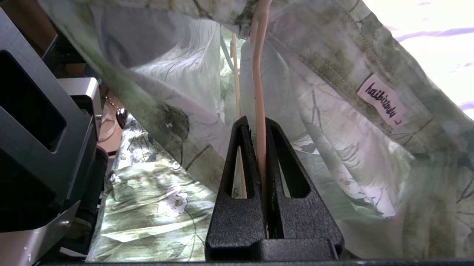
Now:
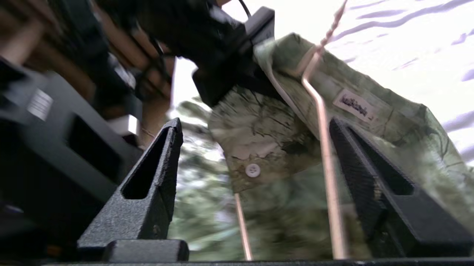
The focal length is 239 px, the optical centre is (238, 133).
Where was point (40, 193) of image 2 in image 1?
out of view
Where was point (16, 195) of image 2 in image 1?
out of view
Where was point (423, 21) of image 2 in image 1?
[422, 44]
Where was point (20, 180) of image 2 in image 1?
out of view
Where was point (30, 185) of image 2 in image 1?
out of view
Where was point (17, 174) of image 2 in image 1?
out of view
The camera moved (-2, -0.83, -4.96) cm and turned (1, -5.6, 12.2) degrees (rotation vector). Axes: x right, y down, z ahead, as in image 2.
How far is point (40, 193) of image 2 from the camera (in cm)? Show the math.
Same point in image 1: out of view, so can't triangulate
Depth by eye ≈ 30.2 cm
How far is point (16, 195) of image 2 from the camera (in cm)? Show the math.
Same point in image 1: out of view, so can't triangulate
Depth by eye ≈ 29.2 cm
